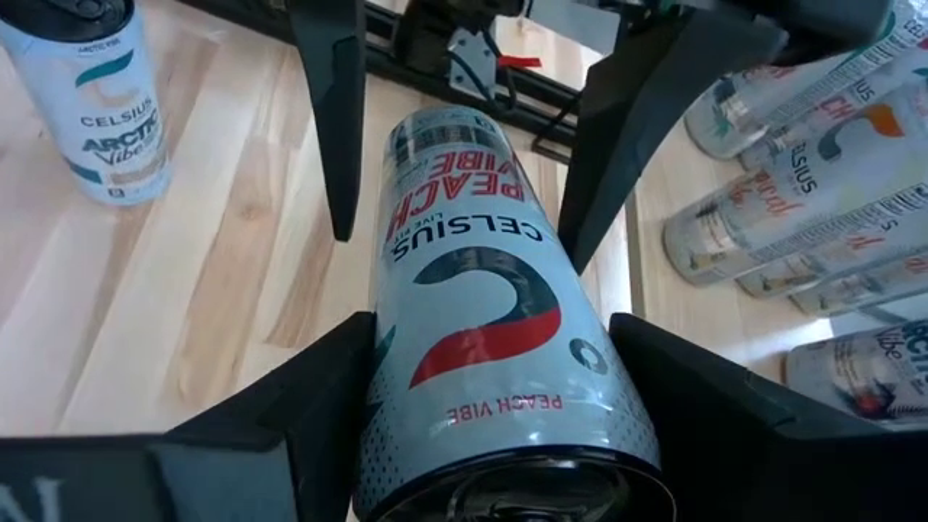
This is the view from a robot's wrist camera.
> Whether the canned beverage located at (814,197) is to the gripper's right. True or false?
True.
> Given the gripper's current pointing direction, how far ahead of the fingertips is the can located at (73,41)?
5.0 inches.
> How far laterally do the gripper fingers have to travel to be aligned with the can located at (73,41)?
Left 7.1 inches.
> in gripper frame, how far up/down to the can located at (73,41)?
Up 2.8 inches.
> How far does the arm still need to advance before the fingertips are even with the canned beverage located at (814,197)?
5.5 inches.
